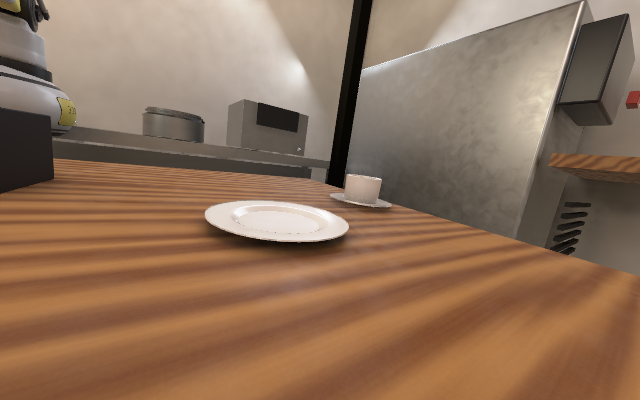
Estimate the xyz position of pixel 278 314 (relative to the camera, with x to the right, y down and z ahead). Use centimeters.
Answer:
(-2.5, 6.8, 14.0)

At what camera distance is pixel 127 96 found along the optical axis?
1.71 metres

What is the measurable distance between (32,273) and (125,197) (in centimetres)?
22.2

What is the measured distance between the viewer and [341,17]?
2505mm

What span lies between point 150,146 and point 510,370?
1459 millimetres

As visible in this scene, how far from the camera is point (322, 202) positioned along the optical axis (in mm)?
513

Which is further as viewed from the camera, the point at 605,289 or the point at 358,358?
the point at 605,289

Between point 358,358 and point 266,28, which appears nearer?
point 358,358

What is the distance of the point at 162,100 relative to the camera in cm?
182.5

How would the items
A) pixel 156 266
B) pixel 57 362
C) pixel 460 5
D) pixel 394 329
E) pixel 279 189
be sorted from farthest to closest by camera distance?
pixel 460 5, pixel 279 189, pixel 156 266, pixel 394 329, pixel 57 362

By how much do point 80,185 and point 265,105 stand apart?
3.936ft

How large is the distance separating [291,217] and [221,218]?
0.334ft

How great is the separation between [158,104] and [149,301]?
2.19 metres

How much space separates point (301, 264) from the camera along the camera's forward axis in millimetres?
208

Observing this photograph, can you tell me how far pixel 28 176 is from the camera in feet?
1.05

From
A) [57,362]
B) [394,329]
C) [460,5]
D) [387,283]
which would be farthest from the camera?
[460,5]

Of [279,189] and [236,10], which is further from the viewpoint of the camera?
[236,10]

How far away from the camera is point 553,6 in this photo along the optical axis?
145.2cm

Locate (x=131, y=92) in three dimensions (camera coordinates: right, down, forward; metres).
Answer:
(-1.385, -0.790, 1.715)

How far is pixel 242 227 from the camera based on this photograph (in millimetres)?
245

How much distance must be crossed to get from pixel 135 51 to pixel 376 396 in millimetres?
2375

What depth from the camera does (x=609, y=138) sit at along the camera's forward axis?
126.4 cm

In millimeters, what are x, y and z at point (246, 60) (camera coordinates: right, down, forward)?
(-658, -1248, 2089)
